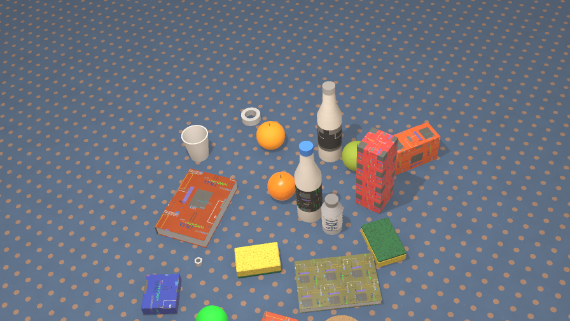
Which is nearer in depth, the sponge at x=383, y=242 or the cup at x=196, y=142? the sponge
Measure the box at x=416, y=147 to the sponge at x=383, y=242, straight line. around 0.26 metres
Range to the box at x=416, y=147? around 1.52 metres
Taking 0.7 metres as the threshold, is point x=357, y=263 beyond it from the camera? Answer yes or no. yes
